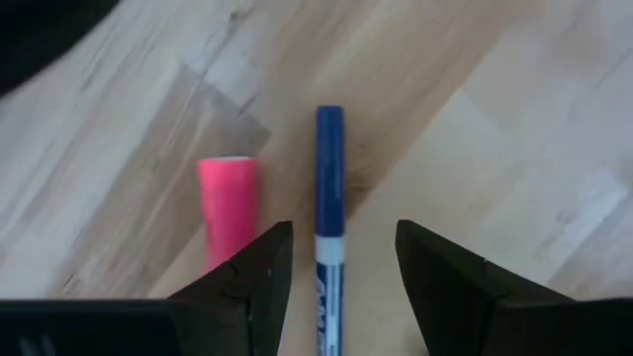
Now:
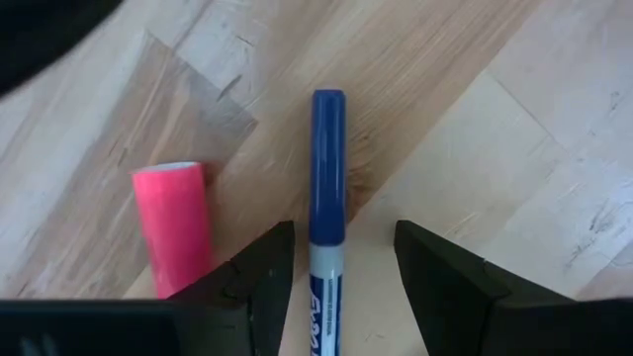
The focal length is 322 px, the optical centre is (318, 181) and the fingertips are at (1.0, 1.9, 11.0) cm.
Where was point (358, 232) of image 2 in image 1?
[358, 226]
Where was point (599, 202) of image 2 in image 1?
[562, 200]
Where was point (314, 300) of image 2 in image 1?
[319, 284]
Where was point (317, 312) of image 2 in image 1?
[323, 296]
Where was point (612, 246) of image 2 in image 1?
[578, 236]
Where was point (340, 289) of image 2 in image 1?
[342, 276]
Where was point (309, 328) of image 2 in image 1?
[315, 310]
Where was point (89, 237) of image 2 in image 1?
[128, 233]
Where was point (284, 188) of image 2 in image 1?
[294, 188]
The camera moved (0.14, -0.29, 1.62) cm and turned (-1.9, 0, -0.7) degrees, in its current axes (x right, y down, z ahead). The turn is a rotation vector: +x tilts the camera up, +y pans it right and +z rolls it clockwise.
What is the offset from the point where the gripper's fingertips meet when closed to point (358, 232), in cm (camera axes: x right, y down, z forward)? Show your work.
Match in image 1: (358, 226)
Lens distortion: small
With the camera's turn undone = (358, 226) rotated by (1.9, 0, 0.7) degrees = (357, 216)
Parallax in y = 216 - 232 = -16 px
Pixels from centre = 216 - 181 = 35 px
Depth = (focal length * move down - pixels from centre * move ahead) / parallax = (322 * (-0.29) - 35 * 1.62) / (-16) = (-93.38 - 56.7) / (-16) = -150.08 / (-16) = 9.4 cm
Right of the camera = (x - centre x) * depth / focal length = (358 - 318) * 9.4 / 322 = 1.2 cm
Down from the camera = (y - centre y) * depth / focal length = (232 - 181) * 9.4 / 322 = 1.5 cm
From the fingertips = (right, down, depth) - fingertips = (1.2, 1.5, 9.4) - (1.0, 1.9, 11.0) = (0.2, -0.4, -1.6) cm
Between the fingers? yes
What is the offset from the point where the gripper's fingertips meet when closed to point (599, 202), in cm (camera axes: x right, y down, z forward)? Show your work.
Match in image 1: (562, 200)
Lens distortion: small
With the camera's turn undone = (562, 200) rotated by (1.9, 0, 0.7) degrees = (561, 192)
Parallax in x = 561 - 599 = -38 px
Pixels from centre = 561 - 318 = 243 px
Depth = (focal length * move right - pixels from centre * move ahead) / parallax = (322 * 0.14 - 243 * 1.62) / (-38) = (45.08 - 393.66) / (-38) = -348.58 / (-38) = 9.2 cm
Right of the camera ~ 8.2 cm
Down from the camera ~ 0.6 cm
From the fingertips = (right, down, depth) - fingertips = (8.2, 0.6, 9.2) - (1.0, 1.9, 11.0) = (7.2, -1.3, -1.8) cm
Between the fingers? no
